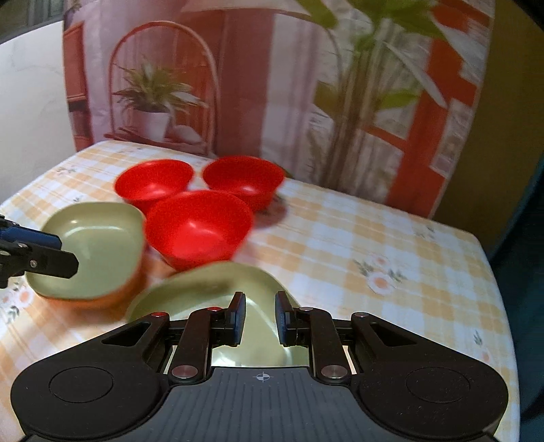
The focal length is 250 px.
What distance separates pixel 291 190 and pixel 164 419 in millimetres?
416

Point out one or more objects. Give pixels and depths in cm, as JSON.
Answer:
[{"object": "orange plate", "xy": [112, 299], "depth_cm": 21.1}, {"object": "orange-checked flowered tablecloth", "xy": [374, 245], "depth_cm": 33.9}]

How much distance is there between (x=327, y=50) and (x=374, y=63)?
0.290ft

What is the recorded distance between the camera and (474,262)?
1.064 feet

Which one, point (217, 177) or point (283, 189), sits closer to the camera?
point (217, 177)

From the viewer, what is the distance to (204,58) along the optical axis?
44.8cm

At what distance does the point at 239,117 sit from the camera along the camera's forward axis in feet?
1.709

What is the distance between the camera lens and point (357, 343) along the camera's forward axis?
7.7 centimetres

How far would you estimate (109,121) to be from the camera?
0.676 metres

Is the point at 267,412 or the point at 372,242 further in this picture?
the point at 372,242

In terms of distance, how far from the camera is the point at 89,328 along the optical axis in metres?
0.208

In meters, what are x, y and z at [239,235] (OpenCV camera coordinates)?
(-0.024, -0.002, 0.283)

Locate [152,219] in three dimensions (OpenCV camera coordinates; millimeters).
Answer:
(-125, -21, 273)

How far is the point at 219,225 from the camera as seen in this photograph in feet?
1.030

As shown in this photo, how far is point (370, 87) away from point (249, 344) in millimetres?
446

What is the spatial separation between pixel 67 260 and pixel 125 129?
2.249ft

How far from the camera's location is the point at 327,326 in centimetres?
8.2
